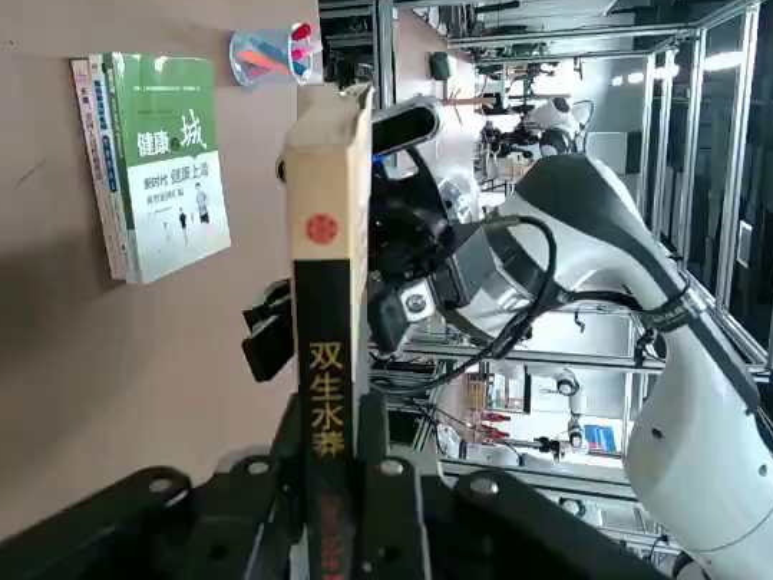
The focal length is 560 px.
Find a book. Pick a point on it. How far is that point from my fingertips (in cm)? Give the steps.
Where the fingertips would meet: at (340, 424), depth ≈ 15.6 cm
Book: at (161, 95), depth ≈ 60.7 cm
Forward = object depth - fingertip depth = 60.7 - 15.6 = 45.1 cm
Right of the fingertips ≈ -22.0 cm
Down from the fingertips ≈ -21.3 cm
Total distance = sqrt(forward^2 + right^2 + down^2) = sqrt(45.1^2 + (-22.0)^2 + (-21.3)^2) = 54.5 cm
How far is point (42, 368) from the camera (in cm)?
51.7
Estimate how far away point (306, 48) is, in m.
0.816
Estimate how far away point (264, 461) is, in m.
0.113
